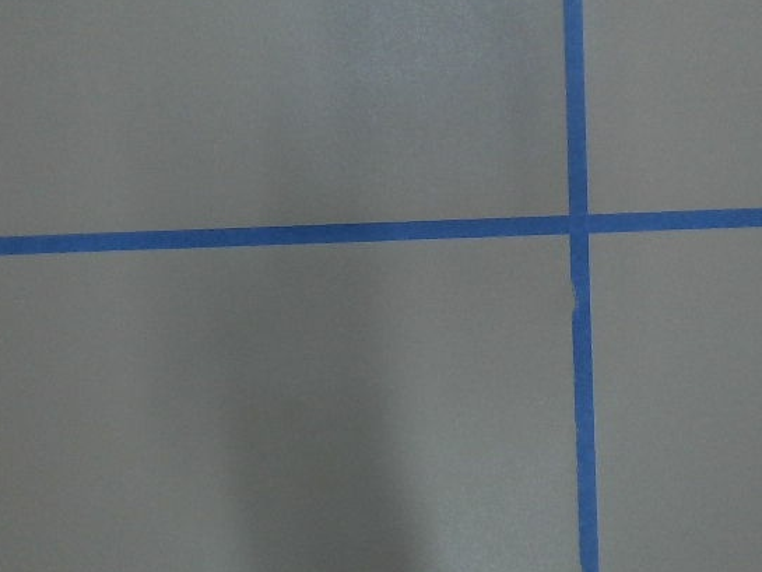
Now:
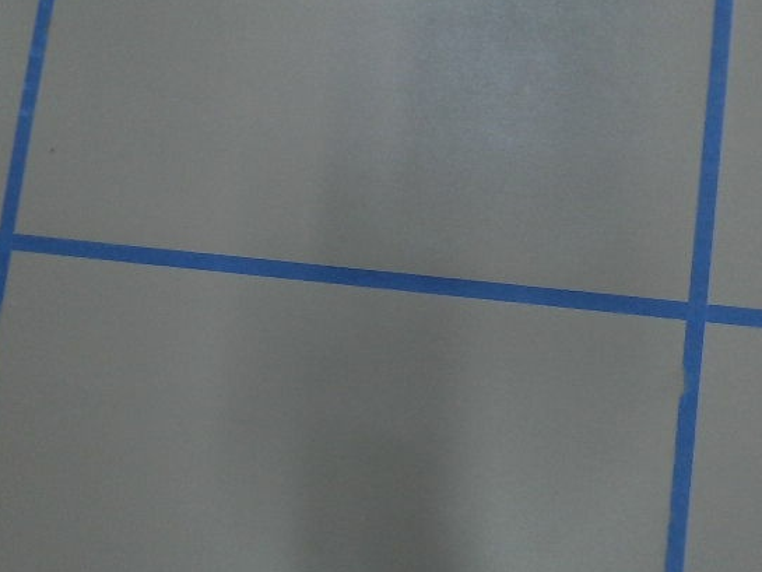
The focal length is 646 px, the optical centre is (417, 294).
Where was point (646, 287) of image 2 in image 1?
[525, 206]
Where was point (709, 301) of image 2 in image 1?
[589, 211]
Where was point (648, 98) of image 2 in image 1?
[502, 8]
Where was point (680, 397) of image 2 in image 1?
[572, 313]
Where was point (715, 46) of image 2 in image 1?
out of view
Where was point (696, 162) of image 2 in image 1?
[561, 69]
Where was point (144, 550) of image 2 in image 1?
[52, 551]
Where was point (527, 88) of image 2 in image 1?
[376, 13]
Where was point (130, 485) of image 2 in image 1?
[26, 489]
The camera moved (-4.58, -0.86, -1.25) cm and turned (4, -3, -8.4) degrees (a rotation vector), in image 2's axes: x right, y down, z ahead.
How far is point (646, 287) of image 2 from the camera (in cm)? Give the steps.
Match in image 1: (525, 206)
Lens distortion: small
Corrected for the turn = (525, 206) rotated by (-4, 3, 8.4) degrees = (568, 270)
Shift in x = 568 - 646 = -78 px
Pixels from centre = 568 - 417 = 151 px
Depth = (focal length · move right - pixels from centre · move ahead) / shift = (646 · (-4.58) - 151 · (-1.25)) / (-78) = (-2958.68 - (-188.75)) / (-78) = -2769.93 / (-78) = 35.5 cm
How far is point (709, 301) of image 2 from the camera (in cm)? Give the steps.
Match in image 1: (589, 211)
Lens distortion: small
Corrected for the turn = (589, 211) rotated by (-4, 3, 8.4) degrees = (632, 284)
Shift in x = 632 - 709 = -77 px
Pixels from centre = 632 - 417 = 215 px
Depth = (focal length · move right - pixels from centre · move ahead) / shift = (646 · (-4.58) - 215 · (-1.25)) / (-77) = (-2958.68 - (-268.75)) / (-77) = -2689.93 / (-77) = 34.9 cm
